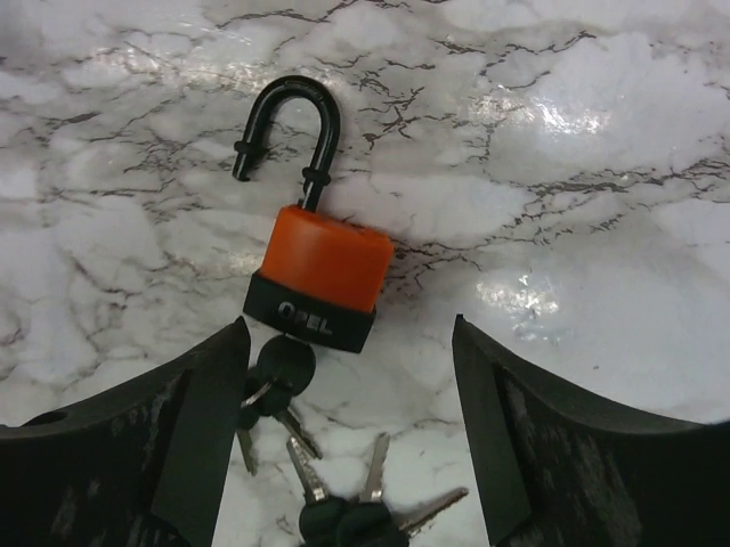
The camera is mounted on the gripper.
From where this photo was taken, how far away is the orange padlock near column 321, row 275? 152 mm
How far off is the key near column 286, row 362 from whoever took this picture? 169 mm
depth of point column 225, row 320 184 mm
Relative to the camera, is point column 488, row 199 nearer than point column 322, row 528? yes
How far from the camera would you say point column 62, row 508 is? 61 mm
What depth does the camera see point column 521, row 67 at? 147 mm
Looking at this photo, what's the depth of point column 642, row 64? 145 mm
